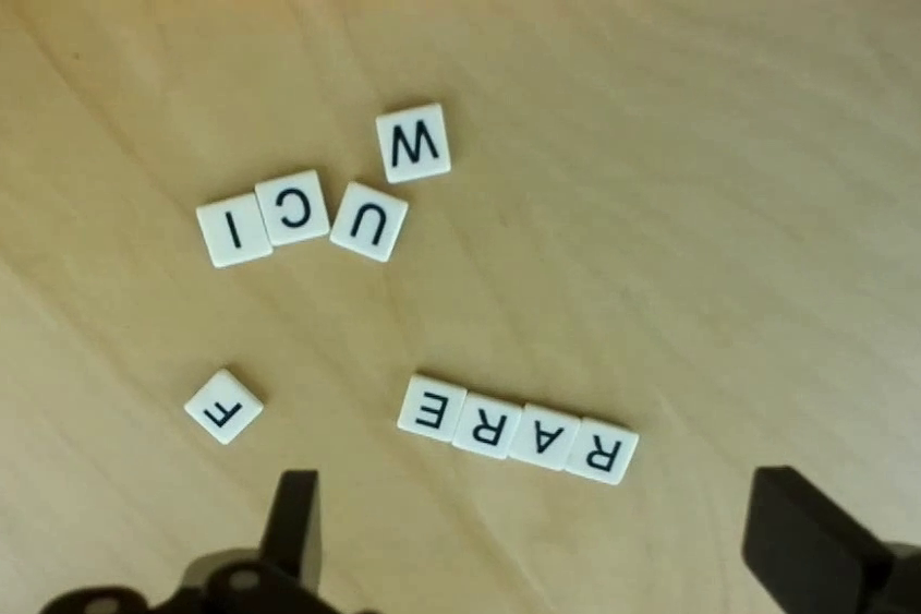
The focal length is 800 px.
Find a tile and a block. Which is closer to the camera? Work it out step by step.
Tile: at (225, 407), depth ≈ 25.8 cm
Block: at (413, 143), depth ≈ 22.6 cm
Comparison: 22.6 < 25.8
Closer: block
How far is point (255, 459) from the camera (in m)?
0.267
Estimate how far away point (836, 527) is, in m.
0.132
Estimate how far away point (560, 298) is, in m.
0.242
